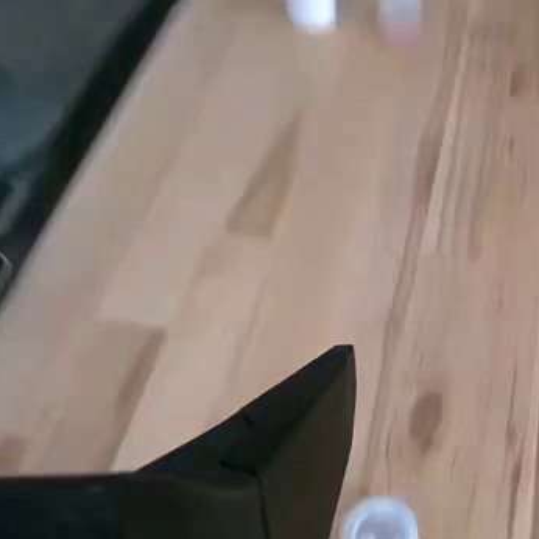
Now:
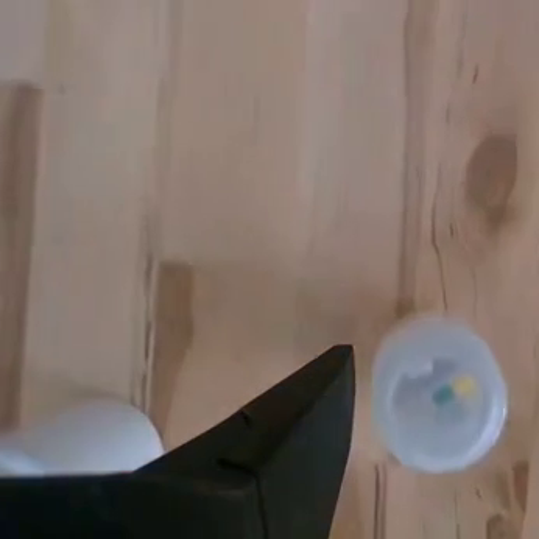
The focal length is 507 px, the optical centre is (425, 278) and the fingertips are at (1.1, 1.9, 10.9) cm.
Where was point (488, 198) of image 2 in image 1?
[422, 431]
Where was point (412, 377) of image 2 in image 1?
out of view
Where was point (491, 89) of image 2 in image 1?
[430, 368]
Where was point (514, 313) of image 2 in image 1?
[432, 508]
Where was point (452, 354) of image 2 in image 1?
[392, 523]
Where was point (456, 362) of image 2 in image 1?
[392, 536]
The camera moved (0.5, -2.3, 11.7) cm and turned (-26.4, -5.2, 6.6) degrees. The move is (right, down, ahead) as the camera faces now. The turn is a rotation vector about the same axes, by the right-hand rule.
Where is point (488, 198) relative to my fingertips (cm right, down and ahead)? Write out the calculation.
In image 1: (422, 431)
Lens distortion: small, but there's too little parallax to triangulate reliably
Depth by eye: about 17.1 cm
Right of the camera = (x - centre x) * depth / focal length = (488 - 425) * 17.1 / 507 = 2.1 cm
Down from the camera = (y - centre y) * depth / focal length = (198 - 278) * 17.1 / 507 = -2.7 cm
From the fingertips = (right, down, depth) - fingertips = (2.1, -2.7, 17.1) - (1.1, 1.9, 10.9) = (1.0, -4.6, 6.2) cm
Between the fingers? no
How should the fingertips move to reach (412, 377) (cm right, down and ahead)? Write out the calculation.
In image 1: out of view, so can't triangulate
Depth by eye: about 11.0 cm
Right of the camera = (x - centre x) * depth / focal length = (412 - 425) * 11.0 / 507 = -0.3 cm
Down from the camera = (y - centre y) * depth / focal length = (377 - 278) * 11.0 / 507 = 2.1 cm
From the fingertips = (right, down, depth) - fingertips = (-0.3, 2.1, 11.0) - (1.1, 1.9, 10.9) = (-1.4, 0.2, 0.1) cm
Between the fingers? yes
